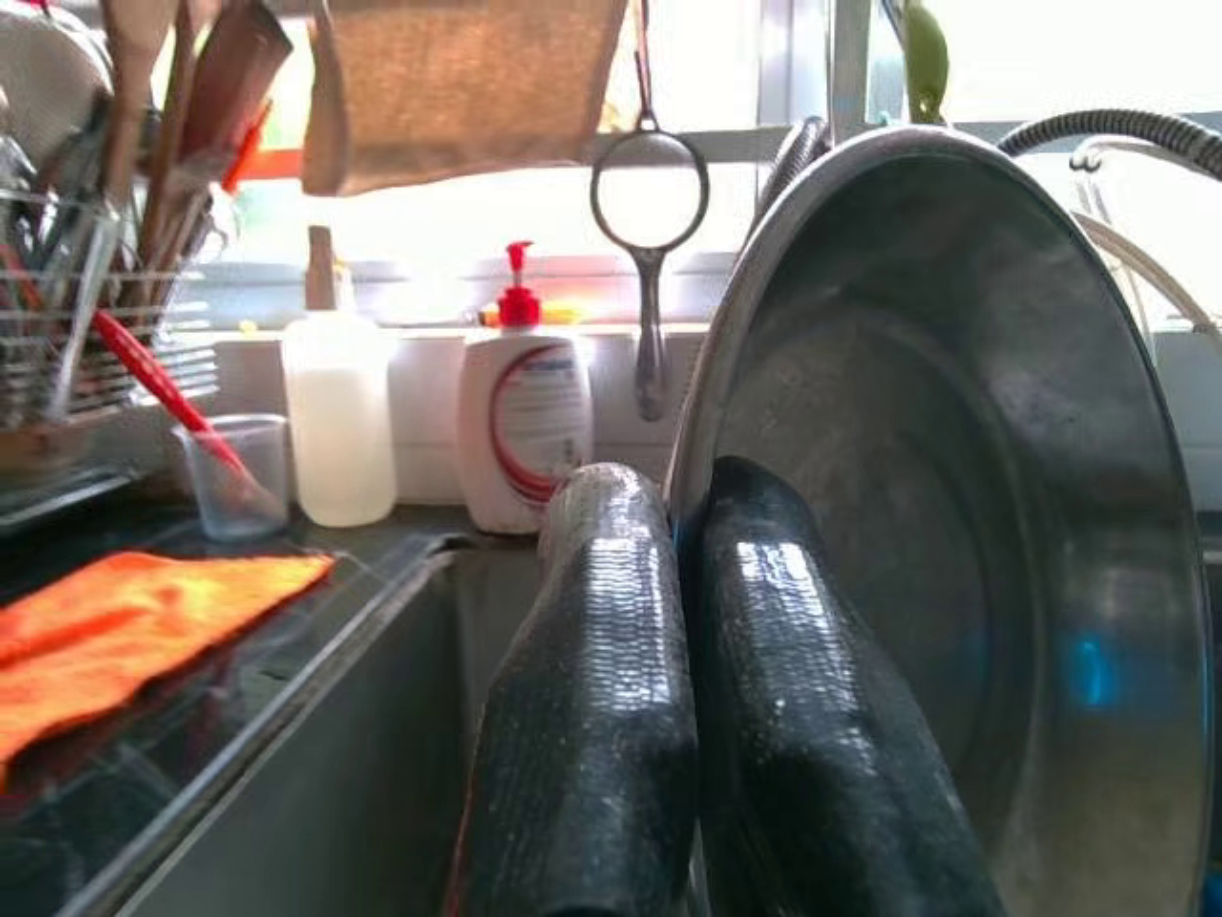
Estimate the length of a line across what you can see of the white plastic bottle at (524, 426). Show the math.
Physical span ≈ 18.6 cm
Endpoints: (524, 243), (524, 532)
Span in pixels = 532 − 243 = 289 px
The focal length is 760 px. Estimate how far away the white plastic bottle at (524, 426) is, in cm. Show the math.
Depth = focal length × physical span ÷ span in pixels = 760 × 18.6 ÷ 289 = 48.9 cm
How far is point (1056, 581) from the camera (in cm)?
19.4
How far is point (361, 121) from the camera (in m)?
0.514
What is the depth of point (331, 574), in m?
0.441
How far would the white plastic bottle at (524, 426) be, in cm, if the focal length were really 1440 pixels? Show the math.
Depth = focal length × physical span ÷ span in pixels = 1440 × 18.6 ÷ 289 = 92.7 cm
